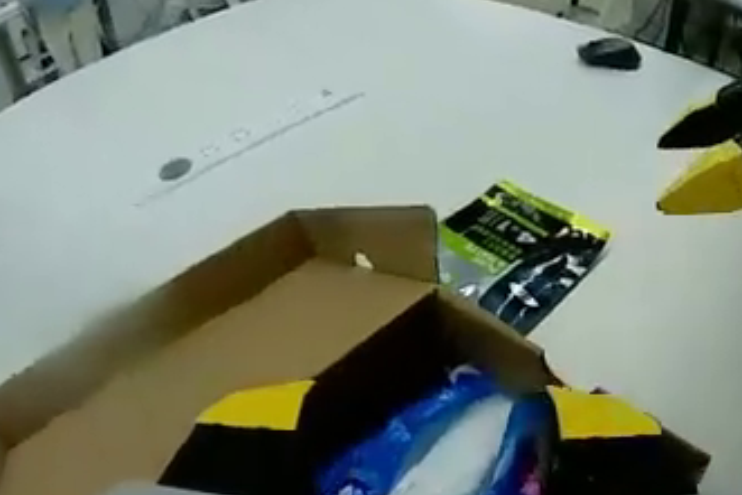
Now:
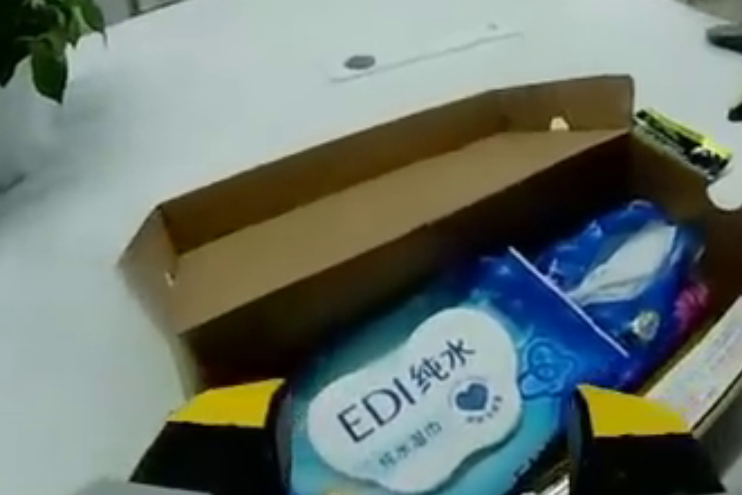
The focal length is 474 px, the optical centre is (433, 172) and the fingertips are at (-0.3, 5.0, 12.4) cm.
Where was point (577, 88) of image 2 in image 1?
[376, 218]
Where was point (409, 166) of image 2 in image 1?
[207, 325]
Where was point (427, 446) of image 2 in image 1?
out of view
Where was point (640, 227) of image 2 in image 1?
[462, 413]
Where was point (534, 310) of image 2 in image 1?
out of view
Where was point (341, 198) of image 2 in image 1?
[148, 370]
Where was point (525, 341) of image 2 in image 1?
out of view
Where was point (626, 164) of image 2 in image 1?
[438, 328]
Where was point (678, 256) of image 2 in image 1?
[510, 455]
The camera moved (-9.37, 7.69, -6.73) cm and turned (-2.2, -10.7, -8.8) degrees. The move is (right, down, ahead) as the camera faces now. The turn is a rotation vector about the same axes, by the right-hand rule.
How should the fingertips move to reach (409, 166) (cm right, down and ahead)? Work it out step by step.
Match in image 1: (207, 325)
Lens distortion: too large to triangulate
Depth ≈ 38.3 cm
Right of the camera = (x − centre x) × depth ÷ focal length = (409 − 433) × 38.3 ÷ 474 = -1.9 cm
Down from the camera = (y − centre y) × depth ÷ focal length = (166 − 172) × 38.3 ÷ 474 = -0.5 cm
Offset = (right, down, depth) − fingertips = (-1.9, -0.5, 38.3) − (-0.3, 5.0, 12.4) = (-1.6, -5.5, 25.9) cm
Is that point where the fingertips would close? no
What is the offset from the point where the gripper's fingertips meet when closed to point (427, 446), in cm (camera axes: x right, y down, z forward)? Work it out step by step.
Match in image 1: out of view, so can't triangulate
Depth ≈ 18.8 cm
Right of the camera ≈ -0.3 cm
Down from the camera ≈ 12.4 cm
Offset = (right, down, depth) − fingertips = (-0.3, 12.4, 18.8) − (-0.3, 5.0, 12.4) = (0.0, 7.4, 6.4) cm
Is that point where the fingertips would close? no
